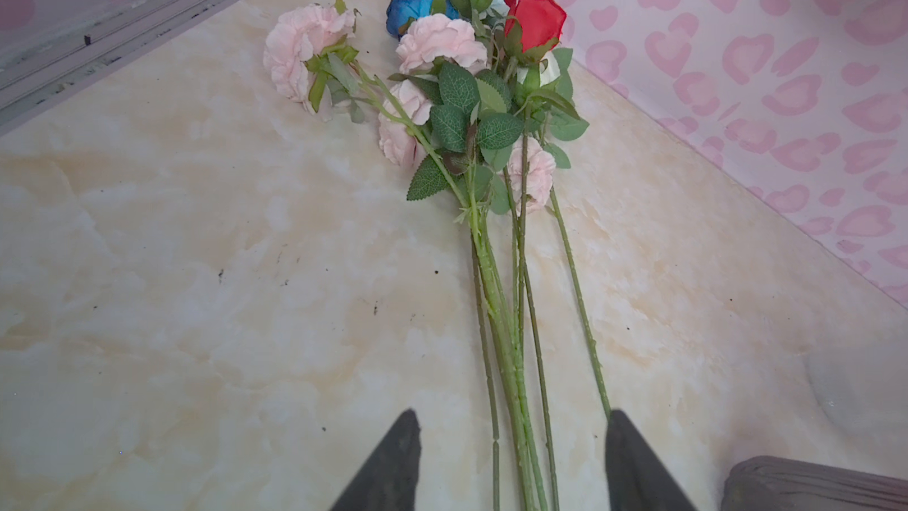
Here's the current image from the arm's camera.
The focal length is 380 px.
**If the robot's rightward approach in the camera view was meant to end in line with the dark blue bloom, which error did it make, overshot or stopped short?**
overshot

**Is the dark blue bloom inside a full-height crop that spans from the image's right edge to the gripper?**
no

